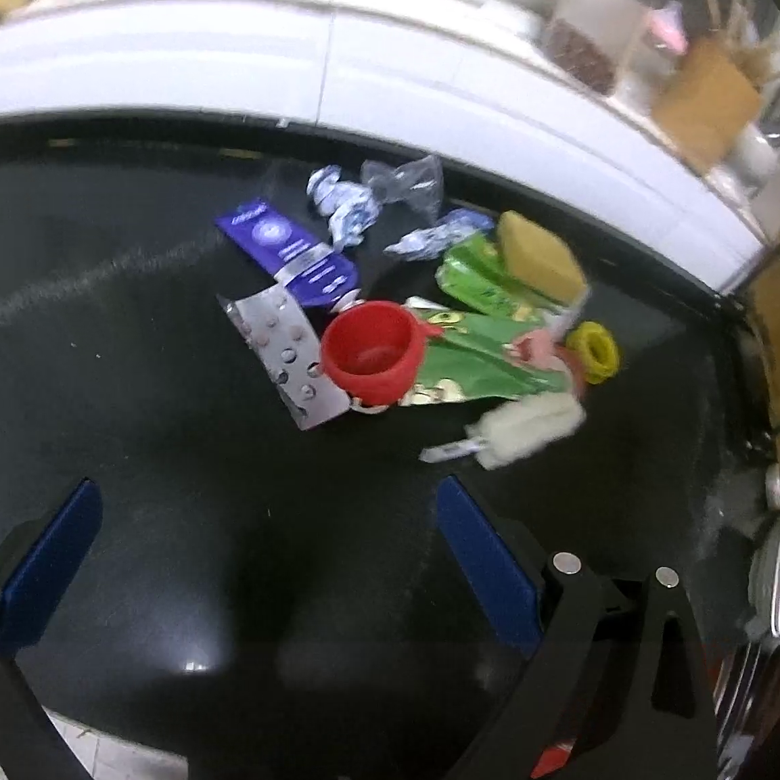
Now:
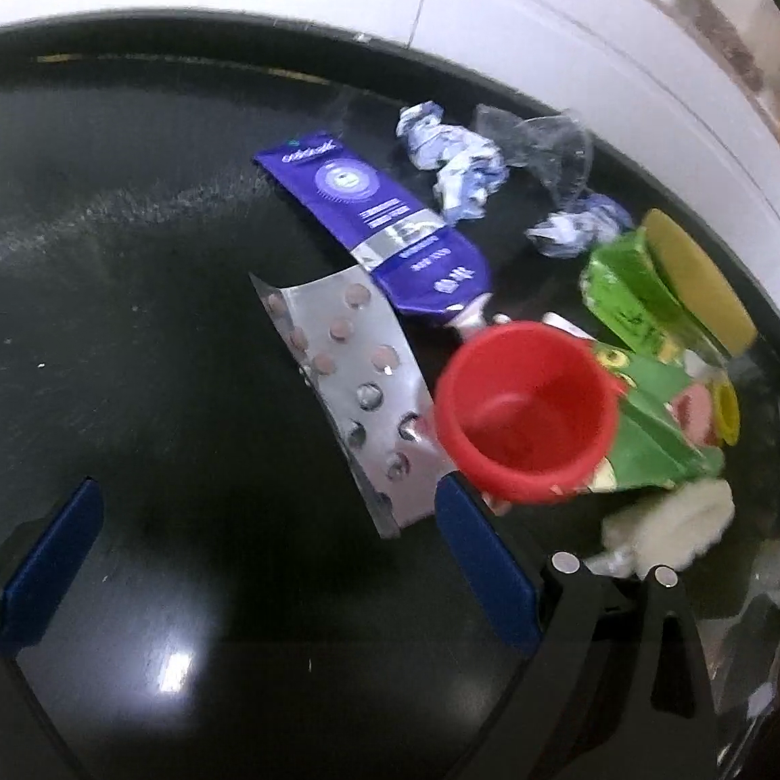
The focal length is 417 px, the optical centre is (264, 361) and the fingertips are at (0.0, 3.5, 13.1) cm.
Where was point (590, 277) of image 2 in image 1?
[445, 269]
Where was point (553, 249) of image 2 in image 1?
[406, 256]
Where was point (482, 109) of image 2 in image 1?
[366, 165]
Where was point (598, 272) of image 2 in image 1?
[451, 265]
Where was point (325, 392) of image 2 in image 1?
[263, 355]
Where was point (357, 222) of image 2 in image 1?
[277, 258]
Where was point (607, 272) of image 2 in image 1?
[458, 264]
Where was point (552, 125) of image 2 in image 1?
[415, 168]
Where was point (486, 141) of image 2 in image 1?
[363, 191]
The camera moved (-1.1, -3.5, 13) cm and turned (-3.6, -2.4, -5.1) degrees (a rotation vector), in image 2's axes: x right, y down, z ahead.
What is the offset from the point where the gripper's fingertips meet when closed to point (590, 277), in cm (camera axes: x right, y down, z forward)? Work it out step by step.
In image 1: (445, 269)
Lens distortion: too large to triangulate
Depth by eye ~ 17.8 cm
Right of the camera ~ 18.4 cm
Down from the camera ~ -4.7 cm
Offset = (right, down, depth) - fingertips = (18.4, -4.7, 17.8) - (0.0, 3.5, 13.1) = (18.4, -8.2, 4.7) cm
Between the fingers? no
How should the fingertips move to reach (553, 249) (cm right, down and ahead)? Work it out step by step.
In image 1: (406, 256)
Lens distortion: too large to triangulate
Depth by eye ~ 17.0 cm
Right of the camera ~ 14.8 cm
Down from the camera ~ -5.8 cm
Offset = (right, down, depth) - fingertips = (14.8, -5.8, 17.0) - (0.0, 3.5, 13.1) = (14.8, -9.3, 3.9) cm
Between the fingers? no
